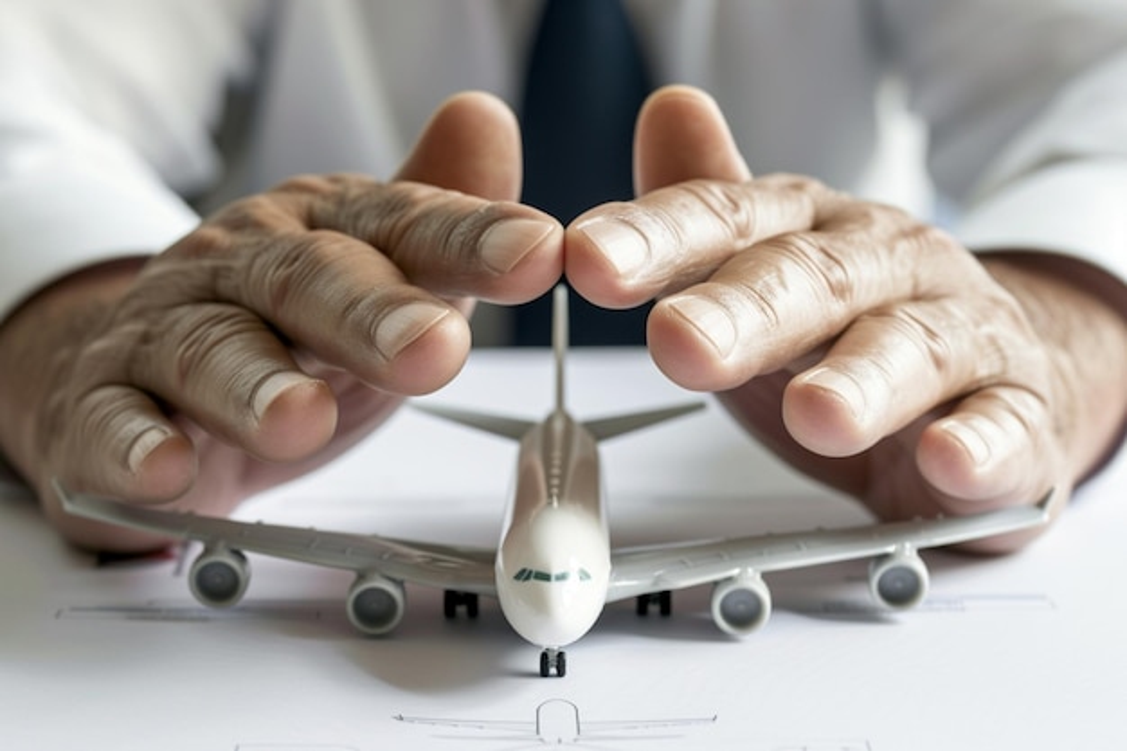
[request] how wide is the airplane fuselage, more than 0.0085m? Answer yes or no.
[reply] Yes.
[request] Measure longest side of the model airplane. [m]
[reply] Around 0.196m.
